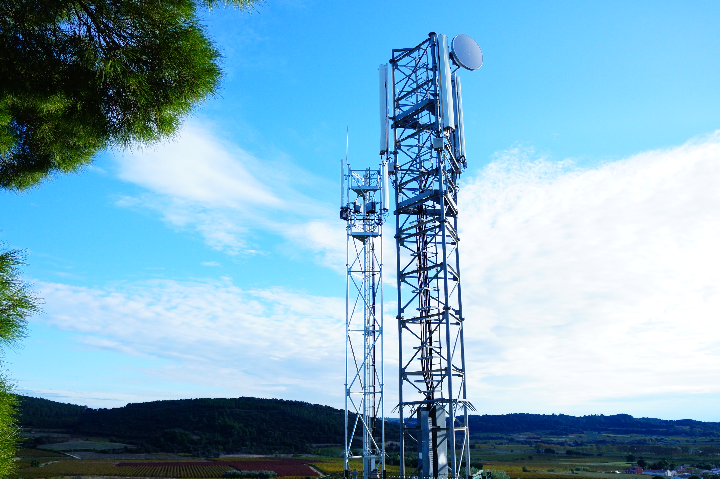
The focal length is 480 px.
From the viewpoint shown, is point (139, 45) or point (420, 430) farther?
point (420, 430)

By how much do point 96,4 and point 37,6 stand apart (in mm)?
629

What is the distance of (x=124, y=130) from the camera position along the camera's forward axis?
621 cm

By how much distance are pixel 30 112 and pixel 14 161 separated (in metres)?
1.28

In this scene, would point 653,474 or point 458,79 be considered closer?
point 458,79

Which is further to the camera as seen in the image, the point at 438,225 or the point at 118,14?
the point at 438,225

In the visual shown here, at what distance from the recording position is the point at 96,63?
559 centimetres

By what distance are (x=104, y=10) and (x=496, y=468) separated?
72.7 m

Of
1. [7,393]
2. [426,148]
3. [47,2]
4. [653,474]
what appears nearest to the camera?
[7,393]

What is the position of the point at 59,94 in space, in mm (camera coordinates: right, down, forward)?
(-3797, -1835, 6113)

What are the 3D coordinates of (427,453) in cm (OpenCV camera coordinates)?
(217, 687, 1550)

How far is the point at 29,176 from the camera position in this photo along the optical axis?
8.60 meters

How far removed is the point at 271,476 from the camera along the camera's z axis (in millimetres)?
54662

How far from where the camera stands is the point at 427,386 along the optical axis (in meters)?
17.0

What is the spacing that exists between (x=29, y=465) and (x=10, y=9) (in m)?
81.3

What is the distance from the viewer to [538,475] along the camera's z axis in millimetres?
64056

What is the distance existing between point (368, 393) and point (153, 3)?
62.5 ft

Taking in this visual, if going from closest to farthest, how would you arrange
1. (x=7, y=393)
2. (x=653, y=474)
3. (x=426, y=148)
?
1. (x=7, y=393)
2. (x=426, y=148)
3. (x=653, y=474)

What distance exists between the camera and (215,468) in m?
66.7

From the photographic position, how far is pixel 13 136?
719cm

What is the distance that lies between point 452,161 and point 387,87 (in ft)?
15.0

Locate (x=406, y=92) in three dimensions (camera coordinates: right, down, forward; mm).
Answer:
(1924, -6108, 19987)

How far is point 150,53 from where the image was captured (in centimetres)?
553
